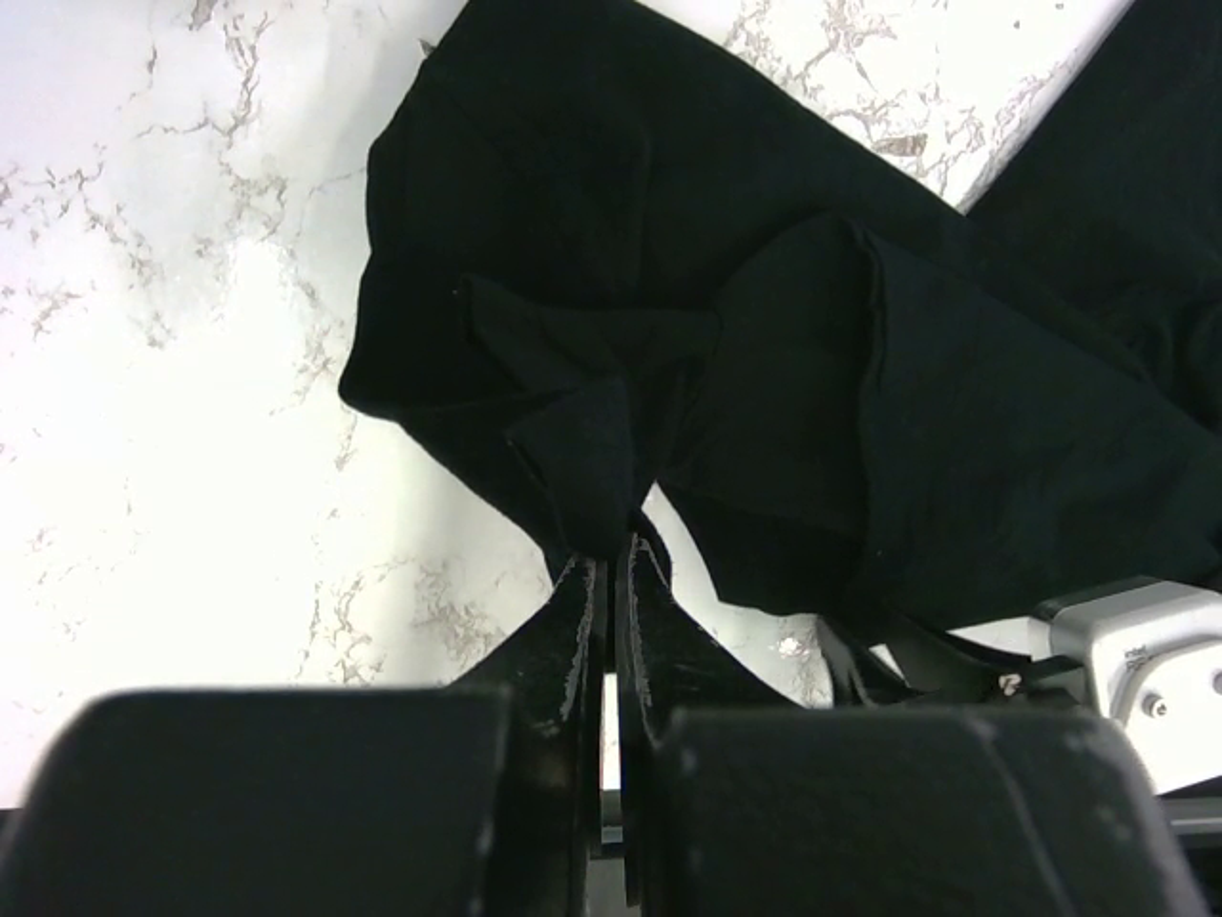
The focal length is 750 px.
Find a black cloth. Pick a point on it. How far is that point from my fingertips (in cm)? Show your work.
Where the fingertips would meet: pixel (612, 556), depth ≈ 14.9 cm
Black cloth: pixel (642, 276), depth ≈ 28.8 cm
Ahead = object depth − fingertip depth = 28.8 − 14.9 = 13.9 cm
Right of the fingertips ≈ 1.0 cm
Down from the fingertips ≈ -9.0 cm
Total distance = √(ahead² + right² + down²) = √(13.9² + 1.0² + (-9.0)²) = 16.6 cm
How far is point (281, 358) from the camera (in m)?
0.255
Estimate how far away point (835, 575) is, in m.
0.344
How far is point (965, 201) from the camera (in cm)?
32.1
